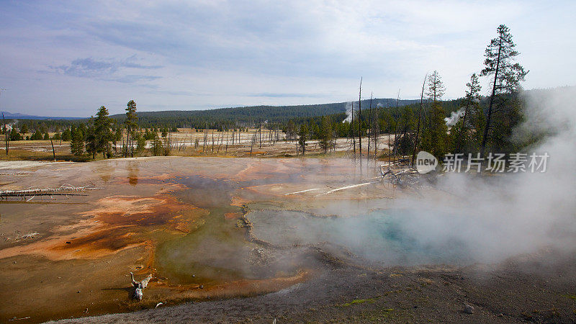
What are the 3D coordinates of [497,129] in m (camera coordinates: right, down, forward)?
(15.10, -2.36, 18.52)

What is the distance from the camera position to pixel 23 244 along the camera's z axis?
33.1 feet

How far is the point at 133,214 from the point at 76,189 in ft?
27.7

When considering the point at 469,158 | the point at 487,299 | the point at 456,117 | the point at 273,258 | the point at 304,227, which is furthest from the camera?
the point at 456,117

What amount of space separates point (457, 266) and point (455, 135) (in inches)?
919

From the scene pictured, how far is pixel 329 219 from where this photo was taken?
40.7 feet

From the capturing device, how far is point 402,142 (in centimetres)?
3503

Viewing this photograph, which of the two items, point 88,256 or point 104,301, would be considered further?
point 88,256

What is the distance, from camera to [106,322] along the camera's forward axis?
5703 mm

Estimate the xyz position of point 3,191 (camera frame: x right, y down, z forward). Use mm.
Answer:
(-18634, 1955, 16844)

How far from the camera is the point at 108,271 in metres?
8.24

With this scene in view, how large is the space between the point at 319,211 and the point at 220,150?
5004 cm

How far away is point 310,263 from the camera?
27.6 feet

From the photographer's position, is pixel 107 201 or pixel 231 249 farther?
pixel 107 201

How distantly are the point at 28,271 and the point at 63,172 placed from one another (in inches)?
841

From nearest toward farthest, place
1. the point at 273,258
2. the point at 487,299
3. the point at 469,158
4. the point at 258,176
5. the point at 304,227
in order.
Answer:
the point at 487,299, the point at 273,258, the point at 304,227, the point at 469,158, the point at 258,176

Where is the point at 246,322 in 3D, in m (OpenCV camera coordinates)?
(-0.87, 3.39, 5.42)

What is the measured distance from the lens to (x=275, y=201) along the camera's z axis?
15.9 m

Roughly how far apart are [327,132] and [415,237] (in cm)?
3765

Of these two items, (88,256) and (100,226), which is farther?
(100,226)

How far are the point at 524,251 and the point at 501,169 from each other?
13.9 m

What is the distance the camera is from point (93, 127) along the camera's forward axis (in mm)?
38469

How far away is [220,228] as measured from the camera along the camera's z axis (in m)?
11.8
